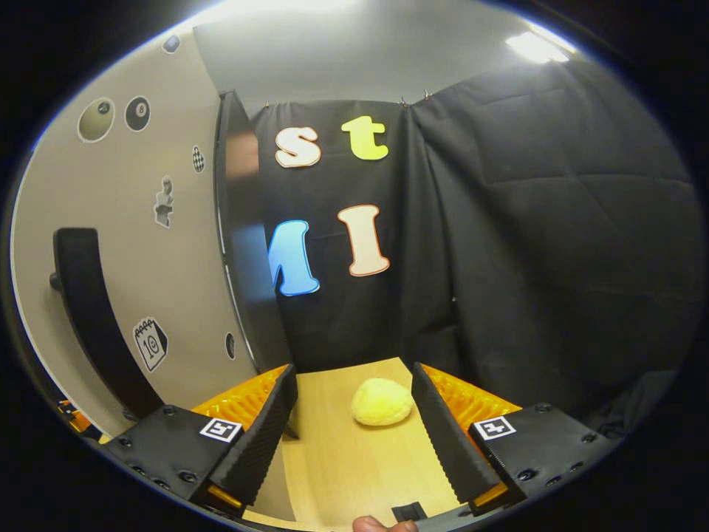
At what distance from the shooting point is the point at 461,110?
70.7 centimetres

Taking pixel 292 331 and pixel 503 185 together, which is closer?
pixel 503 185

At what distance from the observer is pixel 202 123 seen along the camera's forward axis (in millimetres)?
250

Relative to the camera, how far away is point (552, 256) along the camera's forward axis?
54.5 cm

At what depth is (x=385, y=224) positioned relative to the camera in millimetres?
965

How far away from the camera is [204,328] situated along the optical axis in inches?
9.57

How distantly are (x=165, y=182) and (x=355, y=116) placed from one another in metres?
1.037

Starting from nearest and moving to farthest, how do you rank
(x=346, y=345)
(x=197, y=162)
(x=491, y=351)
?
1. (x=197, y=162)
2. (x=491, y=351)
3. (x=346, y=345)

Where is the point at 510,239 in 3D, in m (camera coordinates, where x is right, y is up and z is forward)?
(0.531, 0.107, 0.678)

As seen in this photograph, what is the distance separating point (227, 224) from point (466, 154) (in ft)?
2.824

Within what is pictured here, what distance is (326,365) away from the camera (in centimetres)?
94.0

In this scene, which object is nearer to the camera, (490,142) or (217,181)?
(217,181)

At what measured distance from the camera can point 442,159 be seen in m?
0.871

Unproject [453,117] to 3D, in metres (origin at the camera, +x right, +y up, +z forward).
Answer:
(0.418, 0.715, 0.750)

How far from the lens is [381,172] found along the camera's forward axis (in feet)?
3.136

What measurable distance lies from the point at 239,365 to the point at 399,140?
1.149m

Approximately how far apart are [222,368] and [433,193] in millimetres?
984

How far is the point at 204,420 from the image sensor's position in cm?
6.1

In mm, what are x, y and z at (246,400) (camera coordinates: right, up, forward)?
(-55, -77, 93)

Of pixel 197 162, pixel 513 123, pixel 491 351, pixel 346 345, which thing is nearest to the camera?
pixel 197 162

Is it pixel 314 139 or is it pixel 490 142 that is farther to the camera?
pixel 314 139

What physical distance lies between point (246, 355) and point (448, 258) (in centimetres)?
82.7

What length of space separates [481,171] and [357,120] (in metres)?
0.623
